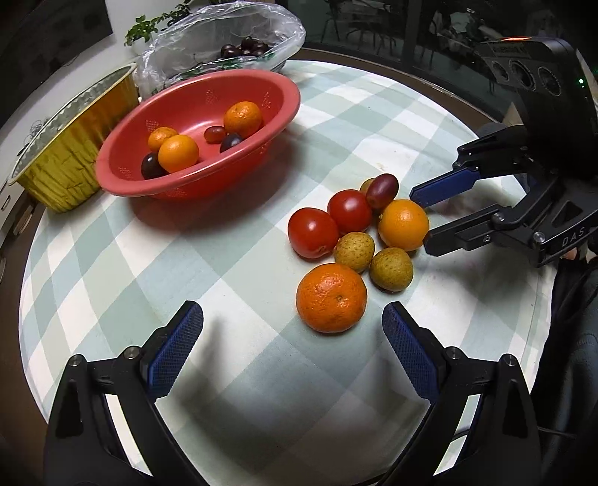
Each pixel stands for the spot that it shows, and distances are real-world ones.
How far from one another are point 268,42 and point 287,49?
76mm

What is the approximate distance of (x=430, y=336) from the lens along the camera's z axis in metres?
0.076

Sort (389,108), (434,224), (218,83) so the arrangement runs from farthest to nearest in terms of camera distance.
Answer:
(389,108), (218,83), (434,224)

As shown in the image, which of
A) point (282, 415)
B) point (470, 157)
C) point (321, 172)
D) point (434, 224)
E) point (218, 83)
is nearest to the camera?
point (282, 415)

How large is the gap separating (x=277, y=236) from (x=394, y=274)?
0.083 metres

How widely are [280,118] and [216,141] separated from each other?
104mm

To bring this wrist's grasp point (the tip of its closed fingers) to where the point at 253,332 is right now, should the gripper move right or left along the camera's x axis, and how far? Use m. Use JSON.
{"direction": "left", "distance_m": 0.023}

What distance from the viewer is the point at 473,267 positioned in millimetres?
142

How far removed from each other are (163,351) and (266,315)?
73 millimetres

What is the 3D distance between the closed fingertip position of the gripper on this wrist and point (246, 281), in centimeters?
3.4

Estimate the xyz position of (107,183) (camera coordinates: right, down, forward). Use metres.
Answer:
(-0.135, -0.041, 0.125)

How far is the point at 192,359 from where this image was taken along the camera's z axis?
0.120 meters

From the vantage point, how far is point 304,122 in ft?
0.751

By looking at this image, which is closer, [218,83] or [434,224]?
[434,224]

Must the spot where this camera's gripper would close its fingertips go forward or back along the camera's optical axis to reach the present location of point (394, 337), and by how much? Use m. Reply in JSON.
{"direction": "back", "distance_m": 0.033}

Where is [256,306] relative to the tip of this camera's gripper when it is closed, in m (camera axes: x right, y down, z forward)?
(-0.022, 0.007, 0.007)

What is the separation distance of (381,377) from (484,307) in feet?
0.326

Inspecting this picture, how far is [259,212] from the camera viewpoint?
17.3 centimetres

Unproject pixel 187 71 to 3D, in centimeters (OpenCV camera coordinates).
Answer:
(-12.8, -20.5, 20.5)

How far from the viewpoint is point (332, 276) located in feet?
0.374

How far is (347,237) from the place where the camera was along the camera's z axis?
137 mm

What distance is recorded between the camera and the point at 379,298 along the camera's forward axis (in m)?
0.137

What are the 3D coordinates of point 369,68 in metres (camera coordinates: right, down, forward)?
(0.658, -1.458, 1.490)

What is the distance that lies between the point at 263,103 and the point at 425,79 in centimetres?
214.1

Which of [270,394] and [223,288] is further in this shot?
[223,288]

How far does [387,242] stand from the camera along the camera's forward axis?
0.141 meters

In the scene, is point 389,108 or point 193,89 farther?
point 389,108
